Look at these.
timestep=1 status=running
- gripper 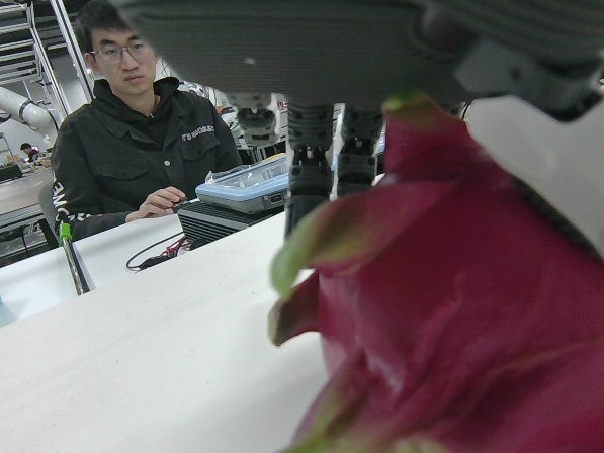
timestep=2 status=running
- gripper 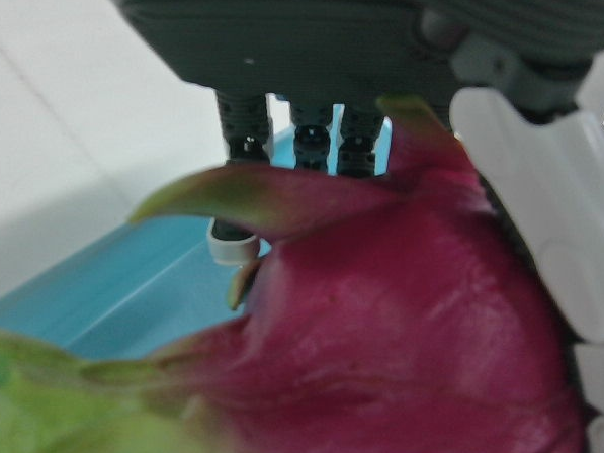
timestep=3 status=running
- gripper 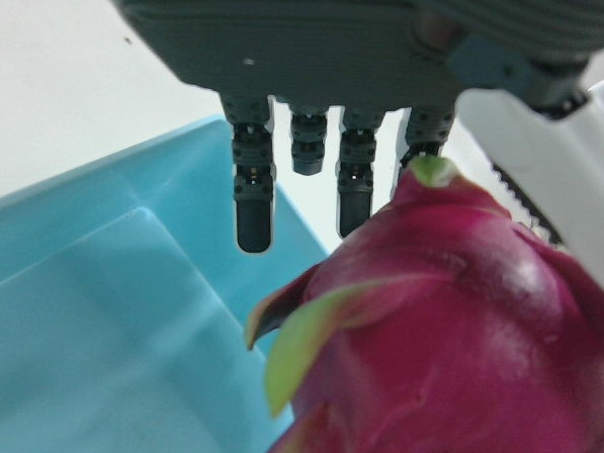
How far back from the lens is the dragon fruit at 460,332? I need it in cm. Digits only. 8.7
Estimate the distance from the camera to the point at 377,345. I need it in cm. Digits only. 8.9
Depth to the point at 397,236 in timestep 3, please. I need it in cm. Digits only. 10.3
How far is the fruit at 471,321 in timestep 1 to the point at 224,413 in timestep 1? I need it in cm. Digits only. 15.8
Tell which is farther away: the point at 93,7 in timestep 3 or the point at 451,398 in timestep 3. point at 93,7 in timestep 3
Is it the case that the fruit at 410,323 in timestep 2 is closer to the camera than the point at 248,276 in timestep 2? Yes.
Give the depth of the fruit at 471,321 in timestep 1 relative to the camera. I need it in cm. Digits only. 8.7
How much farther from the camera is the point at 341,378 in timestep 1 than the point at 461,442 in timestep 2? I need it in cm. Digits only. 2.6
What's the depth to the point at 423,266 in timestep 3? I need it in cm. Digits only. 9.5
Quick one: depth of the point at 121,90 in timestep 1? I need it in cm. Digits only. 123.9
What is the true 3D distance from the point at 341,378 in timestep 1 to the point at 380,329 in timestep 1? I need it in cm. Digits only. 1.8
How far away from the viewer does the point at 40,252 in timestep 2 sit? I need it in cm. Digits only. 24.6
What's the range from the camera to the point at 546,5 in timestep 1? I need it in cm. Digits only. 6.0
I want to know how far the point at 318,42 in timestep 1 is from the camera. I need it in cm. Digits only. 8.0
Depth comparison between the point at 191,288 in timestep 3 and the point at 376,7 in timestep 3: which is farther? point at 191,288 in timestep 3
